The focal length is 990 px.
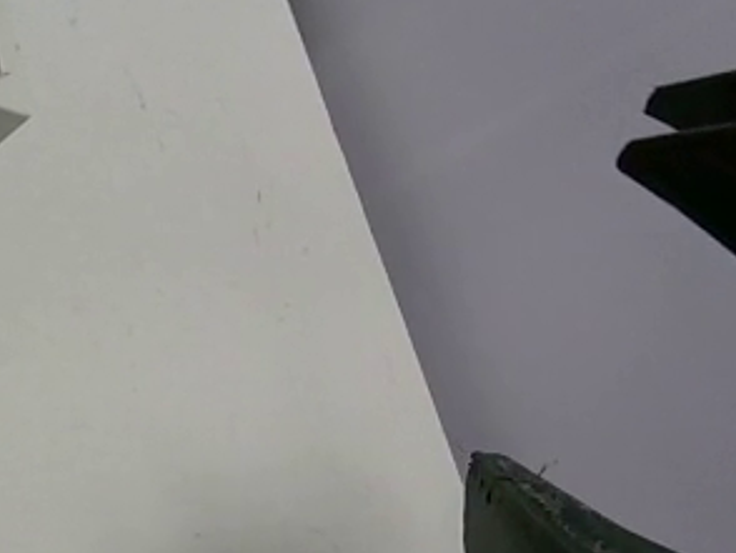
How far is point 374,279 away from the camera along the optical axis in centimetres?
88.7

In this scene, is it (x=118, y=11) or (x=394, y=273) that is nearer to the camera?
(x=118, y=11)

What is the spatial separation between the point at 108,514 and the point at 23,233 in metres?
0.168

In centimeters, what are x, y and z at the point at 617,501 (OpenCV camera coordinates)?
(20.7, 19.0, 85.0)

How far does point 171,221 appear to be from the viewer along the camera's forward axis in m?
0.671

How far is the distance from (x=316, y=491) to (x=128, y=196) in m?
0.240

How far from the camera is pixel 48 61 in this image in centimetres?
63.2

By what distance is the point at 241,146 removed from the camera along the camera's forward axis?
2.593ft

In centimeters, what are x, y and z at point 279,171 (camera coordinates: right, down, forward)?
(-7.5, -8.7, 82.6)

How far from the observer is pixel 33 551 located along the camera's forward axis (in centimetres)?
45.8

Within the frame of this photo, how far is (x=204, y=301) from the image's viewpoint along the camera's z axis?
2.176ft

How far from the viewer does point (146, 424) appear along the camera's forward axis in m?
0.564

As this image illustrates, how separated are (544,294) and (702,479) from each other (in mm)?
201

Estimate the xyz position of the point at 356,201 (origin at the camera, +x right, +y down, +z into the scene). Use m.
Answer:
(-0.013, -0.068, 0.923)

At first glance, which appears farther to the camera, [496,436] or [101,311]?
[496,436]

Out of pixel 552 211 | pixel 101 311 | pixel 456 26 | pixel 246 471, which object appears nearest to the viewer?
pixel 101 311

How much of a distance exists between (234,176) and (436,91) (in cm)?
28.6

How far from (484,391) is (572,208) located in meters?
0.179

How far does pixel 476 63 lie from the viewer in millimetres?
955

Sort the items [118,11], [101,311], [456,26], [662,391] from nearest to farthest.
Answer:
[101,311] < [118,11] < [662,391] < [456,26]

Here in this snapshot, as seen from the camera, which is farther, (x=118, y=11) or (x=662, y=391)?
(x=662, y=391)

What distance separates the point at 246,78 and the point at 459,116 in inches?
8.61

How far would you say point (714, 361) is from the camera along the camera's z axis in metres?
0.826
